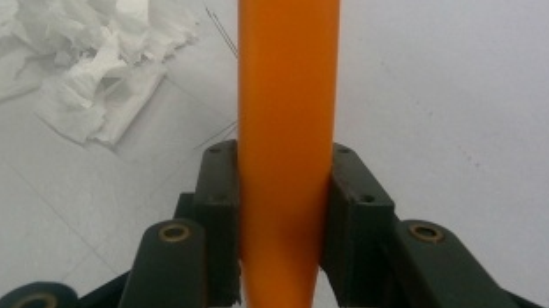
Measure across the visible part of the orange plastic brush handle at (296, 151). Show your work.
Physical span ≈ 2.1 cm
Opposite edges: (238, 151), (331, 151)
Span in pixels = 331 - 238 = 93 px
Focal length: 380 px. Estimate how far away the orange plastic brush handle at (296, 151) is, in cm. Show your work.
Distance = focal length × physical span / span in pixels = 380 × 2.1 / 93 = 8.6 cm
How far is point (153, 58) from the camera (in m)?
0.228
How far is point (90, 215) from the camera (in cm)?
17.8
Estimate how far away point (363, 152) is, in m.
0.190
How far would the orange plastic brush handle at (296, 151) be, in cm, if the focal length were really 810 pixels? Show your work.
Distance = focal length × physical span / span in pixels = 810 × 2.1 / 93 = 18.3 cm
